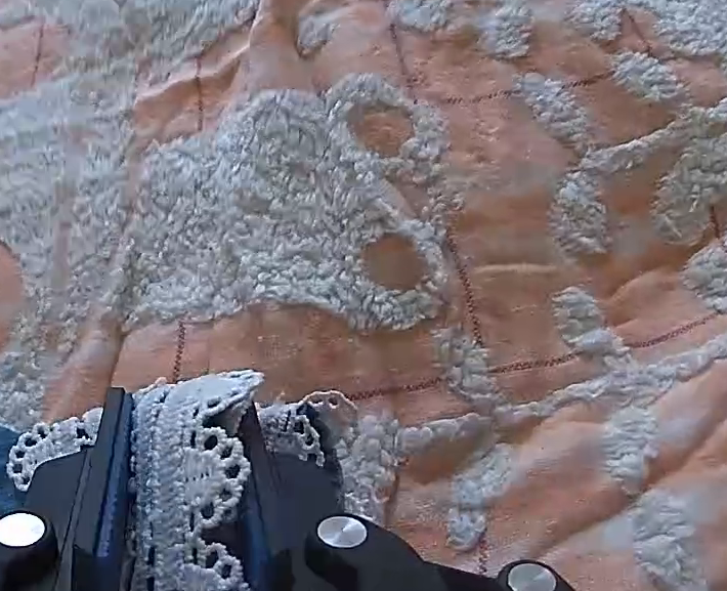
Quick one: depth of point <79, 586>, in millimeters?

66 mm

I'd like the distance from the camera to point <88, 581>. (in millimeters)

67 mm

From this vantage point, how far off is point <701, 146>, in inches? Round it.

6 in

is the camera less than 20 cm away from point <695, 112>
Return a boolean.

true

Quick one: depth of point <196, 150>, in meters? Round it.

0.18 m

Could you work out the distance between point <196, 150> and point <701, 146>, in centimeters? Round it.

15 cm

